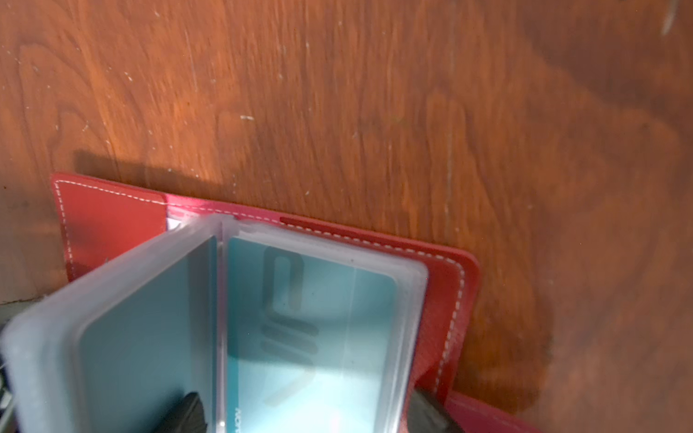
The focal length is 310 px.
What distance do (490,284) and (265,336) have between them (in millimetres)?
70

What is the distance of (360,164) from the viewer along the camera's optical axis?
91 mm

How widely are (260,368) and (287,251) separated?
0.139 ft

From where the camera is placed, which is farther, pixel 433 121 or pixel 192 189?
pixel 192 189

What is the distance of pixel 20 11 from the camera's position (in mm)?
113

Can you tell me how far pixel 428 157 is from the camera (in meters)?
0.087

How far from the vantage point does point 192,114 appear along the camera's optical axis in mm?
102

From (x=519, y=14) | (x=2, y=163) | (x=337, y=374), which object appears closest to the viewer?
(x=519, y=14)

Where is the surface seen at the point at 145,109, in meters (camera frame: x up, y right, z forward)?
(0.037, -0.074, 0.107)

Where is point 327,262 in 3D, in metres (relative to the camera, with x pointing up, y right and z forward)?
(-0.013, -0.006, 0.092)

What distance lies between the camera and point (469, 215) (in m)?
0.087

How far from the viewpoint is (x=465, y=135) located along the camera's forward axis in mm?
84

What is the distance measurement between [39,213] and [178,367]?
0.415 ft

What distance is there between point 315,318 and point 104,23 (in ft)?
0.402

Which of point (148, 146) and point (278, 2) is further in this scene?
point (148, 146)

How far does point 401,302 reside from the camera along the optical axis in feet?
0.293

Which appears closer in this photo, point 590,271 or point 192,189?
point 590,271

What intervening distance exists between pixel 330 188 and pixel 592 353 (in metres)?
0.078

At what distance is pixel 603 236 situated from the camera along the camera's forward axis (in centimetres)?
8.1

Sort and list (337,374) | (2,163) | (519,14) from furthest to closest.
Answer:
(2,163)
(337,374)
(519,14)

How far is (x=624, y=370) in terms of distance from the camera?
0.085 m

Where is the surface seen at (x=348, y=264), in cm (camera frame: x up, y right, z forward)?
(-1.3, 0.0, 9.1)

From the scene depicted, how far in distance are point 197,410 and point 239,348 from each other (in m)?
0.027
